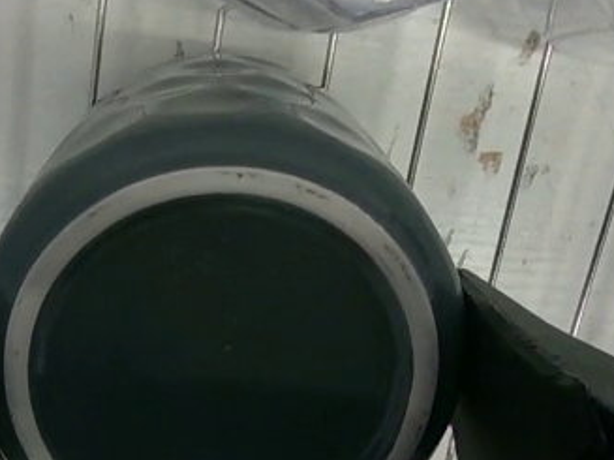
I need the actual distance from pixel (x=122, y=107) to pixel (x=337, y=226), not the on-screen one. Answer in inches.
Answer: 1.9 inches.
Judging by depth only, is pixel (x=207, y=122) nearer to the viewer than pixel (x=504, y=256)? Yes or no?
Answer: Yes.
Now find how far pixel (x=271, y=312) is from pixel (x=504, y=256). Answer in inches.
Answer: 6.0 inches.
